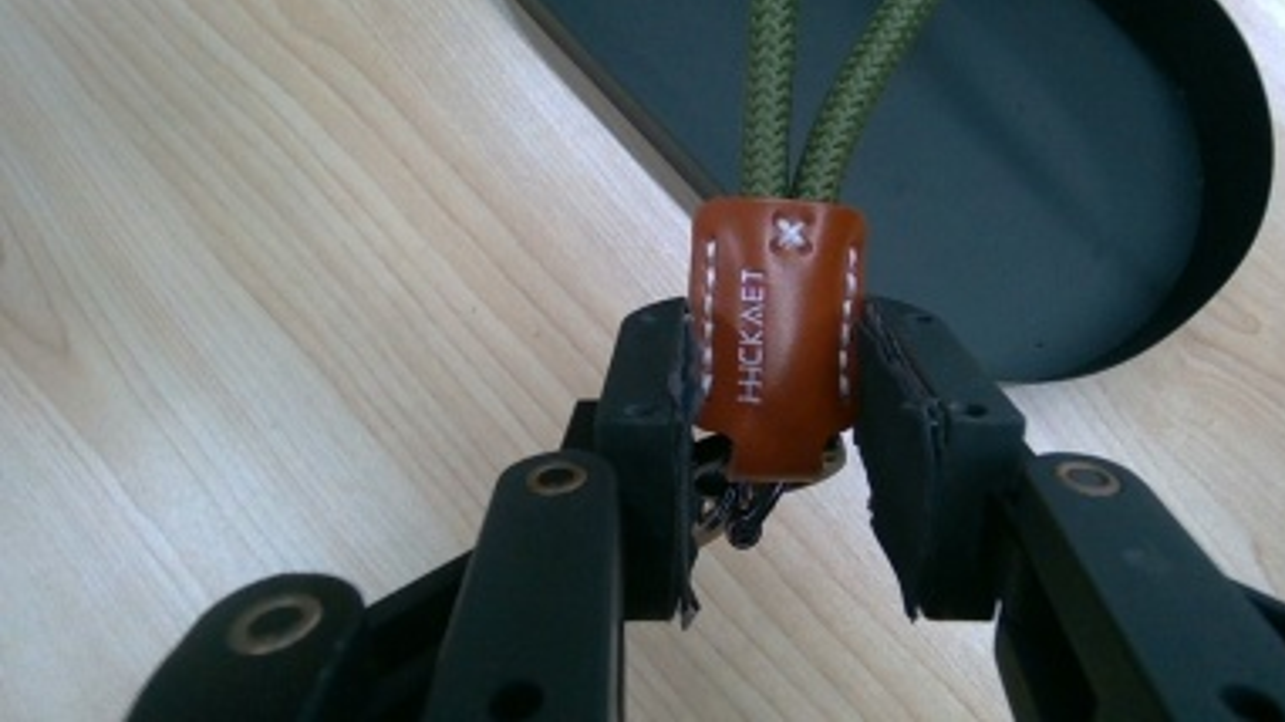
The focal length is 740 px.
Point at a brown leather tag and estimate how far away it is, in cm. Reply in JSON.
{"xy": [777, 247], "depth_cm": 8.4}
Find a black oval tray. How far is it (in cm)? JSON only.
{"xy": [1060, 183], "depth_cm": 23.9}
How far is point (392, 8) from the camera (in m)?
0.254
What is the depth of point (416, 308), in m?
0.235
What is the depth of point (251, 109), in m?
0.248
